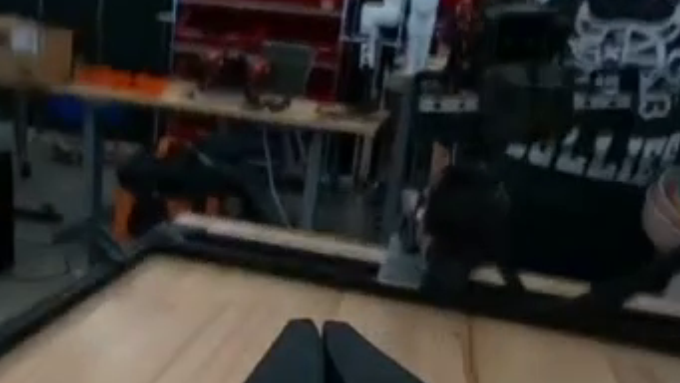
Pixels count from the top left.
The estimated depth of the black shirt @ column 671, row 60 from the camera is 0.87 meters.
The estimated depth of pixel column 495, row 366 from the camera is 0.65 meters.
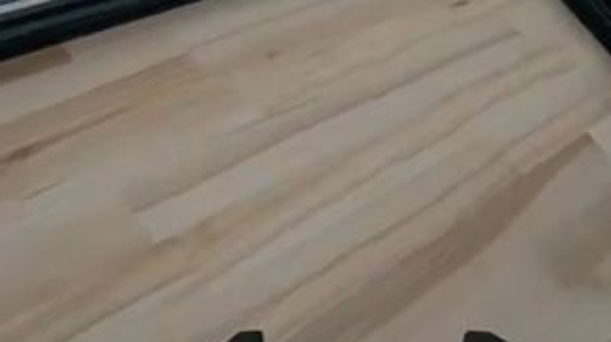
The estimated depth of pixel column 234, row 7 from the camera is 0.55 meters.
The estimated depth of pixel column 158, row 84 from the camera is 0.49 meters.
